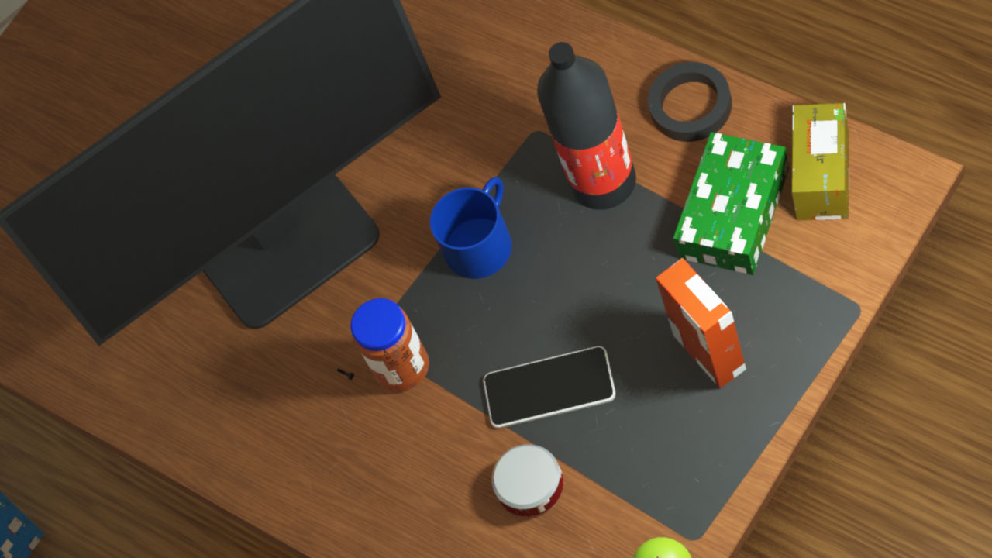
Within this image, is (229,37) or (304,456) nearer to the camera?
(304,456)

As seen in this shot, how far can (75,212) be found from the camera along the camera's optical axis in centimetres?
276.1

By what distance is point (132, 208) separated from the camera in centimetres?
282.1

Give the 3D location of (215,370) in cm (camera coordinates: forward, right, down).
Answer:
(301.5, -36.7, 11.9)

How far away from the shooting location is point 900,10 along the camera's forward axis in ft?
12.88

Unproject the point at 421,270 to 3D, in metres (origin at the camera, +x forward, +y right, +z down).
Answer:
(3.020, -0.098, -0.011)

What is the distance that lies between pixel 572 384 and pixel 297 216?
1.526ft

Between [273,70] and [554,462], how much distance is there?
23.12 inches

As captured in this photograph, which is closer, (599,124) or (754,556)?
(599,124)

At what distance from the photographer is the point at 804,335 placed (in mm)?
2864

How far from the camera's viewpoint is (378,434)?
292.3cm

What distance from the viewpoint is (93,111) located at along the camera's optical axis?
3248 millimetres

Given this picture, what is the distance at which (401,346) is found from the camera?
112.08 inches

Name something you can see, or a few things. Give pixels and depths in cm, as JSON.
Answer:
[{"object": "jar", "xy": [389, 345], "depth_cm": 283.3}, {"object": "box", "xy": [820, 161], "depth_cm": 288.7}]

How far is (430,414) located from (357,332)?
158mm

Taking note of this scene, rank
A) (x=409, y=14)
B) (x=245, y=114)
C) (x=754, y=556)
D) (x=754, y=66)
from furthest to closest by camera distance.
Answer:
(x=754, y=66), (x=754, y=556), (x=409, y=14), (x=245, y=114)

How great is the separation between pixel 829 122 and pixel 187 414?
90.7 cm

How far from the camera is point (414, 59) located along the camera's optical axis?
9.690 ft
